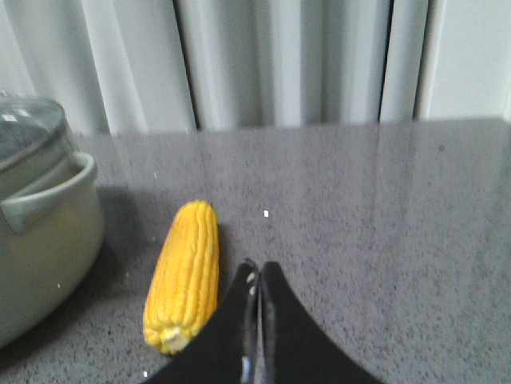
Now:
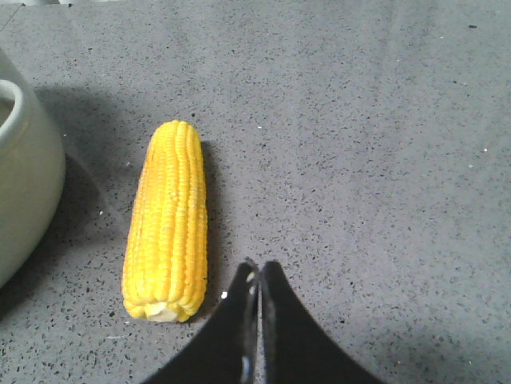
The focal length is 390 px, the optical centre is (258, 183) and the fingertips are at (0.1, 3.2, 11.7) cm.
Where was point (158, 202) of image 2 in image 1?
[180, 252]
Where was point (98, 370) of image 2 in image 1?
out of view
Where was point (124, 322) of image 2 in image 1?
[139, 358]
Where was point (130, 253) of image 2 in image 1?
[153, 289]
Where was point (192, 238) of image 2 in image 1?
[206, 279]
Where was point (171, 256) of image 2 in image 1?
[187, 289]
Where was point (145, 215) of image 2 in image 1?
[169, 261]
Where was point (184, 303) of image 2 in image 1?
[196, 330]
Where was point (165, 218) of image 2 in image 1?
[185, 262]
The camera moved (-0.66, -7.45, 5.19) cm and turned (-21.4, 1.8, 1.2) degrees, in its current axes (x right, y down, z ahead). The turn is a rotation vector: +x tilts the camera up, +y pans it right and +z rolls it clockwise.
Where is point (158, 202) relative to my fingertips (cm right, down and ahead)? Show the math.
In image 1: (180, 252)
Lens distortion: small
Corrected for the turn = (180, 252) rotated by (21.4, -1.8, -1.2) degrees = (167, 106)
Disparity in y = 106 - 202 = -96 px
Pixels from centre = 106 - 183 = -77 px
Depth = (focal length × move down - pixels from centre × move ahead) / disparity = (390 × (-7.45) - (-77) × 5.19) / (-96) = (-2905.5 - (-399.63)) / (-96) = -2505.87 / (-96) = 26.1 cm
Right of the camera = (x - centre x) × depth / focal length = (158 - 258) × 26.1 / 390 = -6.7 cm
Down from the camera = (y - centre y) × depth / focal length = (202 - 183) × 26.1 / 390 = 1.3 cm
Offset = (right, down, depth) - fingertips = (-6.7, 1.3, 26.1) - (0.1, 3.2, 11.7) = (-6.8, -1.9, 14.4) cm
Between the fingers? no
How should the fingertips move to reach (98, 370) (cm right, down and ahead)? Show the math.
In image 1: out of view, so can't triangulate
Depth by eye ≈ 24.0 cm
Right of the camera ≈ -9.7 cm
Down from the camera ≈ 11.4 cm
Offset = (right, down, depth) - fingertips = (-9.7, 11.4, 24.0) - (0.1, 3.2, 11.7) = (-9.8, 8.2, 12.3) cm
Between the fingers? no
